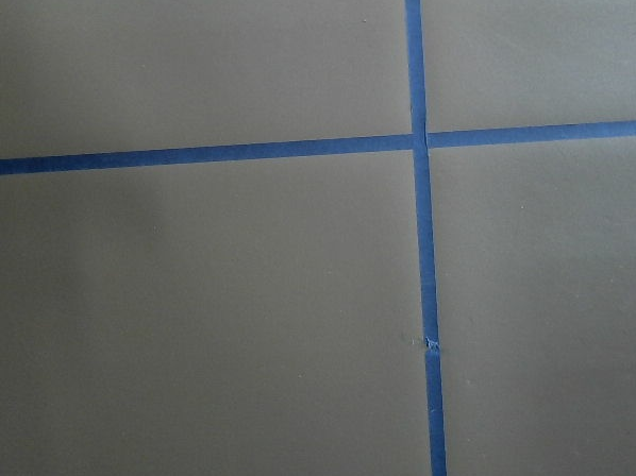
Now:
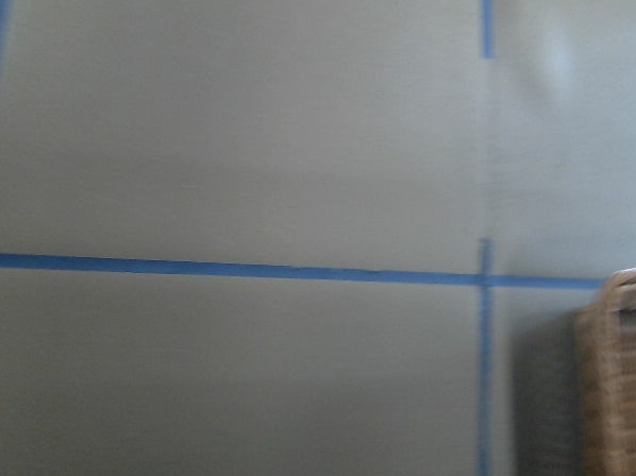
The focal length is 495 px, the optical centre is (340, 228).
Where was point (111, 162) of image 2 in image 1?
[470, 15]
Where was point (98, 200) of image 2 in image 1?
[460, 62]
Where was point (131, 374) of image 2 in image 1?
[512, 256]
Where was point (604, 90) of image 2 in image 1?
out of view
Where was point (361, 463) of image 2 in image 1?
out of view
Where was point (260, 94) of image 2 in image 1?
out of view
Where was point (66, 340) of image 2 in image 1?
[442, 222]
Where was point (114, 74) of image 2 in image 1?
out of view
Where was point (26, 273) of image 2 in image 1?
[394, 151]
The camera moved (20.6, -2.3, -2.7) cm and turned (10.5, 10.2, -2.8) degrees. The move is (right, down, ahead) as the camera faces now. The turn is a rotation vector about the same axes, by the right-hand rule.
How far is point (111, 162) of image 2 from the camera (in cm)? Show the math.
In image 1: (470, 15)
Lens distortion: small
Corrected for the turn = (470, 15) rotated by (-10.5, -10.2, 2.8) degrees = (381, 124)
Disparity in x = 381 - 111 = 270 px
Pixels from centre = 381 - 340 = 41 px
Depth = (focal length * move right - pixels from centre * move ahead) / disparity = (495 * 20.6 - 41 * (-2.7)) / 270 = (10197 - (-110.7)) / 270 = 10307.7 / 270 = 38.2 cm
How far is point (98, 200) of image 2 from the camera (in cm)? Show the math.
In image 1: (460, 62)
Lens distortion: small
Corrected for the turn = (460, 62) rotated by (-10.5, -10.2, 2.8) degrees = (372, 165)
Disparity in x = 372 - 98 = 274 px
Pixels from centre = 372 - 340 = 32 px
Depth = (focal length * move right - pixels from centre * move ahead) / disparity = (495 * 20.6 - 32 * (-2.7)) / 274 = (10197 - (-86.4)) / 274 = 10283.4 / 274 = 37.5 cm
